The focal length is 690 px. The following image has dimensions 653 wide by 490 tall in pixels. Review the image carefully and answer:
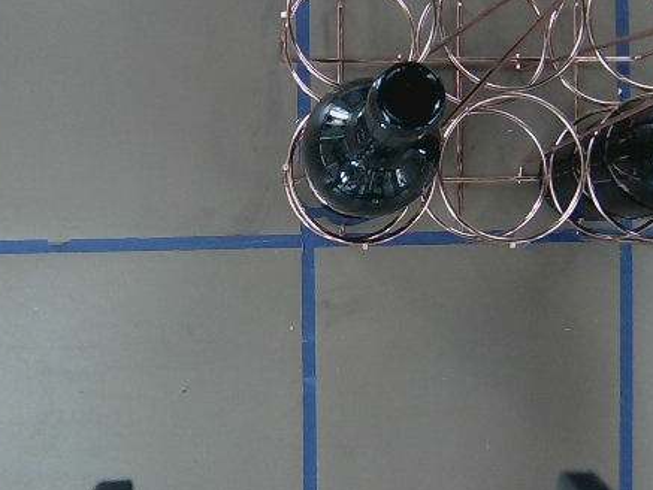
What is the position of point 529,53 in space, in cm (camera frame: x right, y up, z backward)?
(15.0, 14.2, -51.5)

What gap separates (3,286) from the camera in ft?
1.627

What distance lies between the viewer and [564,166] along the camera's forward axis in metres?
0.451

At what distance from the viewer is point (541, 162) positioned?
1.596 ft

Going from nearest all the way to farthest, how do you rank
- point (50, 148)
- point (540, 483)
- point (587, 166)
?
point (587, 166)
point (50, 148)
point (540, 483)

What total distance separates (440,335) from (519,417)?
0.283 feet

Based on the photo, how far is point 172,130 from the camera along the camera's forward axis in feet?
1.640

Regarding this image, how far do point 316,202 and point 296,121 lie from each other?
0.203 ft

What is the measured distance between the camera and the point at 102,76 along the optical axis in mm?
494

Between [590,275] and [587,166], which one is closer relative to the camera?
[587,166]

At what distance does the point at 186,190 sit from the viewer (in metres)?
0.502

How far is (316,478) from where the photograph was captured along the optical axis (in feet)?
1.699

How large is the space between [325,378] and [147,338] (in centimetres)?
13.5

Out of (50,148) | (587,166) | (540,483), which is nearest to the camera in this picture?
(587,166)

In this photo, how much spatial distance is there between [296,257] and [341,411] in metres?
0.119

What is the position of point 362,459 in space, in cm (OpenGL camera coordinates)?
(2.6, -16.0, -51.9)

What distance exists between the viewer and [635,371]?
0.530 metres

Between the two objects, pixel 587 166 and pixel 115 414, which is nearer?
pixel 587 166

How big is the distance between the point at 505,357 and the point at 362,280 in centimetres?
12.2

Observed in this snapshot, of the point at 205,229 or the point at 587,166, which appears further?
the point at 205,229

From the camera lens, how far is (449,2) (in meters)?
0.510

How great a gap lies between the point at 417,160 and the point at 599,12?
0.276 meters

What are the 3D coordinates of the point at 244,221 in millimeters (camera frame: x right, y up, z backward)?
(-61, 17, -506)
